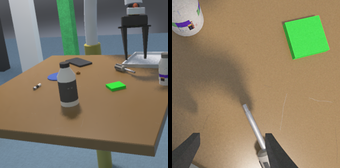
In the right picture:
Question: Before grasping the tile located at (305,37), should you move the gripper right?
Answer: yes

Question: Check whether the end effector's approach axis comes within 50 millimeters of the screwdriver located at (260,139).
Answer: yes

Question: Along the approach vector, what's the offset from the TCP to the tile located at (305,37)?
Answer: around 78 millimeters

Question: Determine if the end effector, advanced 50 millimeters along its pointing direction, would still be short of the screwdriver located at (260,139).
Answer: no

